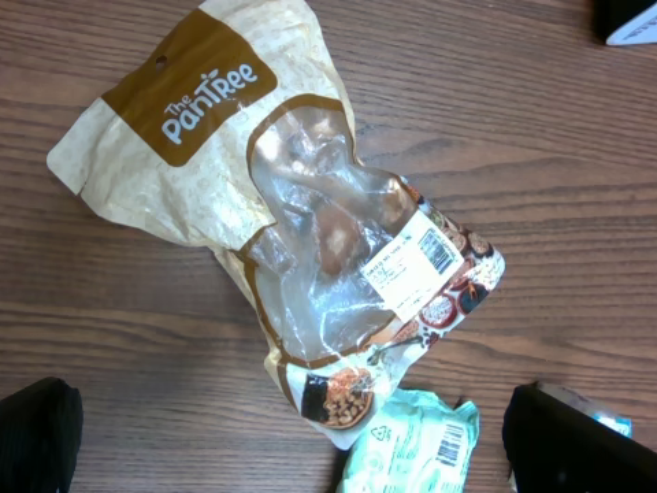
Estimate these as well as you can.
Suppose a grasp at the current spot misses the barcode label at (453, 437). Seen from the camera, which side of the empty grasp is the barcode label at (453, 437) on, right or left?
Answer:
right
Which side of the snack bag at (203, 156) would you tap to send it toward the middle of the picture, right or left?
Answer:
left
